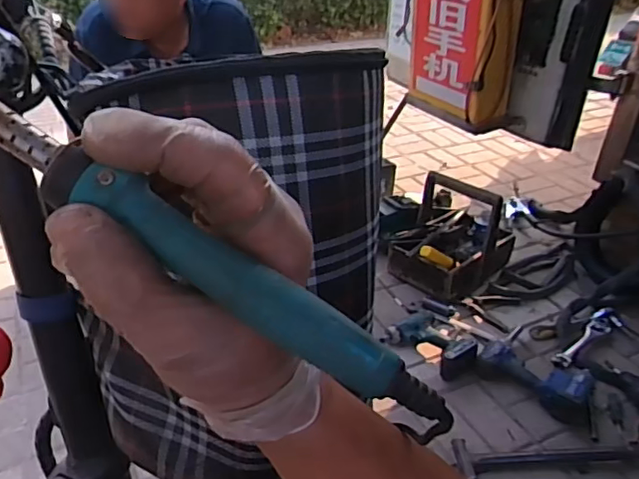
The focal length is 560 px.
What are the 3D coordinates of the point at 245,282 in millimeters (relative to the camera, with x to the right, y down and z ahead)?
(-24, 14, 175)

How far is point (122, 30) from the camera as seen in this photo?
118.1 centimetres

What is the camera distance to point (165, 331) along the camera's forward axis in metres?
0.174

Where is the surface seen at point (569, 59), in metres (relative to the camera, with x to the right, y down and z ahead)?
(0.649, -0.469, 1.488)

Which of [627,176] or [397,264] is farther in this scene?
[397,264]

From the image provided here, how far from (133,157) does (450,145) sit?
224.4 cm

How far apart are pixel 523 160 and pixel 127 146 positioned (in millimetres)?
2155

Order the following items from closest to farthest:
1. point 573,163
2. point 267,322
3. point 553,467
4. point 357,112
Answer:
point 267,322 → point 357,112 → point 553,467 → point 573,163

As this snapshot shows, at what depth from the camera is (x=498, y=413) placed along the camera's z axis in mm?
1255

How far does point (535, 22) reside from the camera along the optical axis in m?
1.509

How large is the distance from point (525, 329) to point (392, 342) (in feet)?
1.118

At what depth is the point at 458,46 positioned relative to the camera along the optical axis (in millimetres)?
1605

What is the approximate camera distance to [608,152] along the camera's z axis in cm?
158.4

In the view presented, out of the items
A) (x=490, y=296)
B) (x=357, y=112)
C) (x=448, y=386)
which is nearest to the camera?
(x=357, y=112)

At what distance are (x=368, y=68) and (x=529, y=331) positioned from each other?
4.075ft

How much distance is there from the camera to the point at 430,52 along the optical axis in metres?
1.730

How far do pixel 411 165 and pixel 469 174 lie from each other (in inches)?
8.92

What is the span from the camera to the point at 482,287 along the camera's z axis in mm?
1565

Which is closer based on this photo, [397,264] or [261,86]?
[261,86]

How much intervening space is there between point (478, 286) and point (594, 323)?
0.967 feet

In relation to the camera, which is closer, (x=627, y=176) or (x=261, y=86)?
(x=261, y=86)

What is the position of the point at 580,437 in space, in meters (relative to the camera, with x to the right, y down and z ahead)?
(0.555, 0.422, 1.213)

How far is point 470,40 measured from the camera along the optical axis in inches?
60.82
